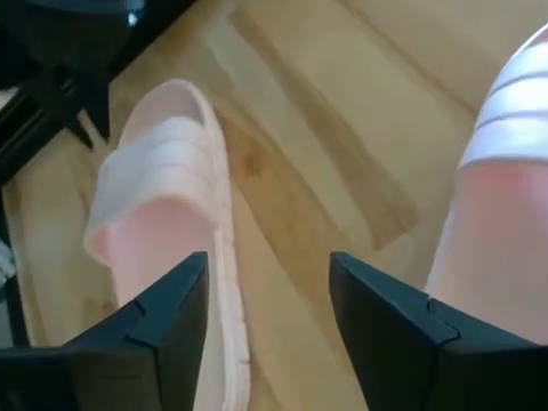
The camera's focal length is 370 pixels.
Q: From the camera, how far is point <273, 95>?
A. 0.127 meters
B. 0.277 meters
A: B
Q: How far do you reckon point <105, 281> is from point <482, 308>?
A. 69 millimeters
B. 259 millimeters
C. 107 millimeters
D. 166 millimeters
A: B
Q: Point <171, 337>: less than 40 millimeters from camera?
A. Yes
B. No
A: B
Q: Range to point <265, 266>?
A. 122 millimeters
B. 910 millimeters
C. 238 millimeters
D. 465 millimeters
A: C
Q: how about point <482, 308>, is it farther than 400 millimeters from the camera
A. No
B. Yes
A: A
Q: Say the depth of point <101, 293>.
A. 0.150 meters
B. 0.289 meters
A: B
